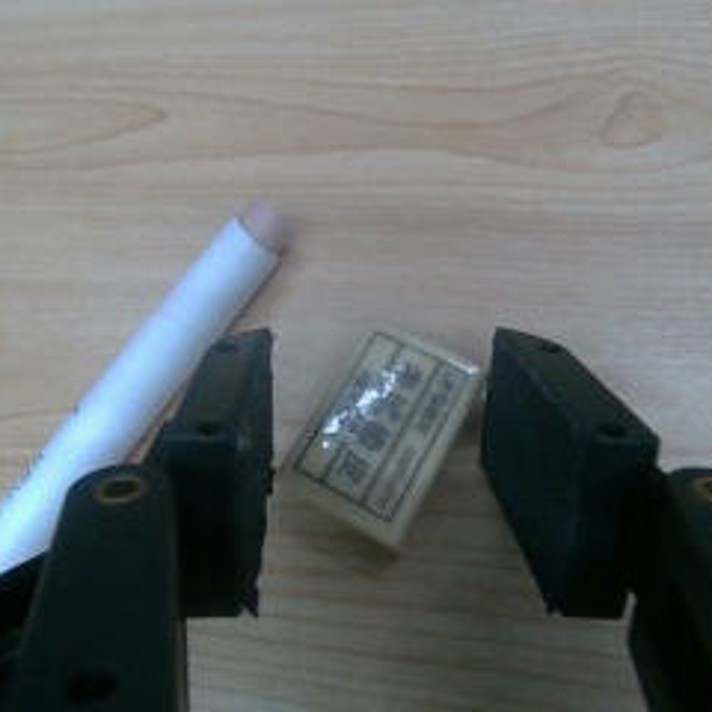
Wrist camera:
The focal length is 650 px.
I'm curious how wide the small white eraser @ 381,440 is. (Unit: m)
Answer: 0.020 m
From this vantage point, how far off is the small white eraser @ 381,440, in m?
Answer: 0.103 m
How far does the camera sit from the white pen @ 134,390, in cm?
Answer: 11.7 cm
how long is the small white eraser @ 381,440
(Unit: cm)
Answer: 3.1 cm
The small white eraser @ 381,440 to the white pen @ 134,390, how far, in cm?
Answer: 4.6 cm
